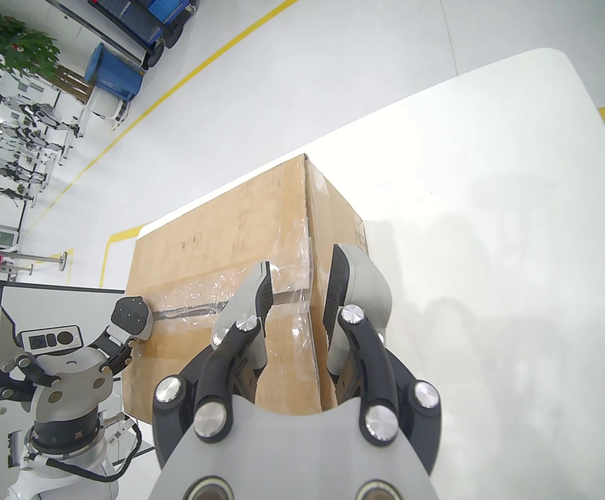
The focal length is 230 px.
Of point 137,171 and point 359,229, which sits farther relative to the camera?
point 137,171

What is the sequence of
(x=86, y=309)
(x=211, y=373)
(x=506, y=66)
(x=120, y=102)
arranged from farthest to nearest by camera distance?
(x=120, y=102), (x=86, y=309), (x=506, y=66), (x=211, y=373)

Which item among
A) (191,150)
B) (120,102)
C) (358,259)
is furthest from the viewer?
(120,102)

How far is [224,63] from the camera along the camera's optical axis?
5.971ft

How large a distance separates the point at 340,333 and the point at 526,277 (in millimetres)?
257

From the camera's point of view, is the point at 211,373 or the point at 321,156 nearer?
the point at 211,373

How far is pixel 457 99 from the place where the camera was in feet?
0.951

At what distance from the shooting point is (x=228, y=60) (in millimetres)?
1801

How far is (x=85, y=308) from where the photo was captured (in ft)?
2.697

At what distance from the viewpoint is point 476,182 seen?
263 mm

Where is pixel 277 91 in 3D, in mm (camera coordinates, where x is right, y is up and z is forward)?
(-150, 1026, 1431)

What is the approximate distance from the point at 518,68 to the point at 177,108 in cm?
255.8

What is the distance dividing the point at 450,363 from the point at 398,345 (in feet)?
0.180

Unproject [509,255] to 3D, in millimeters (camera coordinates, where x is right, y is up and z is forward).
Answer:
(219, -2, 237)

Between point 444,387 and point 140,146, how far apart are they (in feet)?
9.842

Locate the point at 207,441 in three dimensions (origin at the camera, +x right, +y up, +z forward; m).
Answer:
(-0.024, -0.048, 0.058)

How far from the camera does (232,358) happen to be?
0.075m

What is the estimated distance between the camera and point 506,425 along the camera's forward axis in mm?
216

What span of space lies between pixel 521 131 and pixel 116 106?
386.0 cm

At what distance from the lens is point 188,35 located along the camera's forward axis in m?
2.321

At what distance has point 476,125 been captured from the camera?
0.893 ft

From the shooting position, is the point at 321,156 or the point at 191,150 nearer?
the point at 321,156

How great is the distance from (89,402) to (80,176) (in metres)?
4.383
